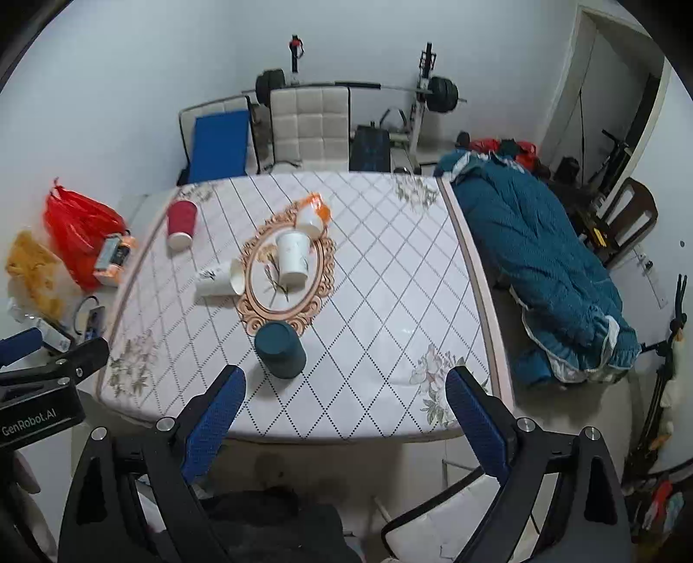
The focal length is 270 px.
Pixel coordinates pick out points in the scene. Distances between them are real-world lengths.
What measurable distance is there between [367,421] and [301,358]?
0.148 metres

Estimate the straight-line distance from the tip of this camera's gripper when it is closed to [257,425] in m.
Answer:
0.343

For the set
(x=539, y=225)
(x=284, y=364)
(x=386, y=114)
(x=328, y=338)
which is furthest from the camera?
(x=386, y=114)

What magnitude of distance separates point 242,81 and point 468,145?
2028 millimetres

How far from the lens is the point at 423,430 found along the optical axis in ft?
1.267

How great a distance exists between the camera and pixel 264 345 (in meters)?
0.351

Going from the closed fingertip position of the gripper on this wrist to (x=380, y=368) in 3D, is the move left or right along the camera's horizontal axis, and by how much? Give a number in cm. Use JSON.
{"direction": "right", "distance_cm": 6.1}

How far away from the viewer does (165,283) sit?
1.717 ft

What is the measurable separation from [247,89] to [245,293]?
206.6 centimetres

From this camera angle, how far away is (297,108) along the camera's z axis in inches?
41.64

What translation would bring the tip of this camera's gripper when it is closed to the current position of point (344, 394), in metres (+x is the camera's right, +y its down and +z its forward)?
(-0.001, 0.128, 0.290)

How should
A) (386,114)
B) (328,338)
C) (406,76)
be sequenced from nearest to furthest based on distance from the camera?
(328,338)
(406,76)
(386,114)

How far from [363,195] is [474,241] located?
38.26 inches

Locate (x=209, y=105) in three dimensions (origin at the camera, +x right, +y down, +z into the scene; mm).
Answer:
(-673, -943, 959)

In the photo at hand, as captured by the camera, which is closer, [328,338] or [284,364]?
[284,364]

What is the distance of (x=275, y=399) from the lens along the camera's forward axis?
410 millimetres

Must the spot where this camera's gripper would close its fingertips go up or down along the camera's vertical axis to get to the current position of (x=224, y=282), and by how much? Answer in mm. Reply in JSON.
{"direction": "up", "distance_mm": 58}

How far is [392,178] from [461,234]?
0.879 feet

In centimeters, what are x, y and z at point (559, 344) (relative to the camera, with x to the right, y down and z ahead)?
(89.0, 20.7, 82.6)

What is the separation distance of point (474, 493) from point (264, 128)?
258.4 centimetres

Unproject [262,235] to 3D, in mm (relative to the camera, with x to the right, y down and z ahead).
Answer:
(-192, -138, 597)

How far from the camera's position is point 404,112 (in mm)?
1913

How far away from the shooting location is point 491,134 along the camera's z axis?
2013 mm

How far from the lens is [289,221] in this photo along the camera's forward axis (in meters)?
0.620

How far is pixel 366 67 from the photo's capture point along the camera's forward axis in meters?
1.552

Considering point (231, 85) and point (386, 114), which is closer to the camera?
point (231, 85)

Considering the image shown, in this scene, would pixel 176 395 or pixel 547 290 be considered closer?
pixel 176 395
